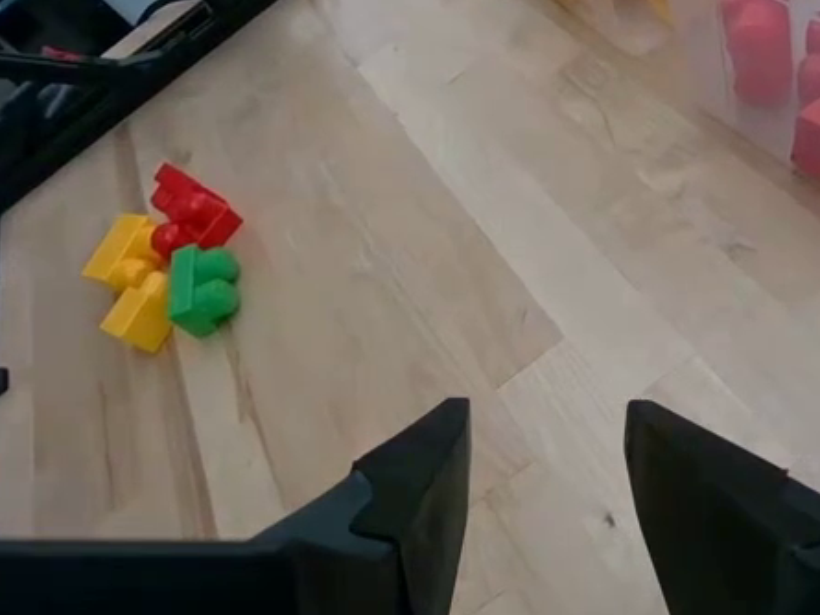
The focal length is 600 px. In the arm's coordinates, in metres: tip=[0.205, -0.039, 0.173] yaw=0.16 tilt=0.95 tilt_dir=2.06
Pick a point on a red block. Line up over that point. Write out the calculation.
Red block: at (203, 223)
Spot straight below the gripper: (696, 552)
Gap right in the picture ≈ -0.331 m
Gap up in the picture ≈ 0.256 m
Picture right, in the arm's axes = (cos(yaw), sin(yaw)) = (cos(0.16), sin(0.16)) = (0.987, 0.159)
Picture up, in the arm's axes = (-sin(yaw), cos(yaw)) = (-0.159, 0.987)
Move = gap right * picture right + gap up * picture up = -0.331 * (0.987, 0.159) + 0.256 * (-0.159, 0.987) = (-0.367, 0.200) m
Target = tip + move = (0.205, -0.039) + (-0.367, 0.200) = (-0.162, 0.161) m
Length of the move = sqrt((-0.367)^2 + 0.200^2) = 0.418 m
Lined up before the move (within 0.02 m)? 0.418 >= 0.02, so no
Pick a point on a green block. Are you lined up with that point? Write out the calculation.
Green block: at (203, 275)
Spot straight below the gripper: (696, 552)
Gap right in the picture ≈ -0.309 m
Gap up in the picture ≈ 0.200 m
Picture right, in the arm's axes = (cos(yaw), sin(yaw)) = (cos(0.16), sin(0.16)) = (0.987, 0.159)
Picture up, in the arm's axes = (-sin(yaw), cos(yaw)) = (-0.159, 0.987)
Move = gap right * picture right + gap up * picture up = -0.309 * (0.987, 0.159) + 0.200 * (-0.159, 0.987) = (-0.337, 0.148) m
Target = tip + move = (0.205, -0.039) + (-0.337, 0.148) = (-0.132, 0.109) m
Length of the move = sqrt((-0.337)^2 + 0.148^2) = 0.368 m
Lined up (within 0.02 m)? 0.368 >= 0.02, so no
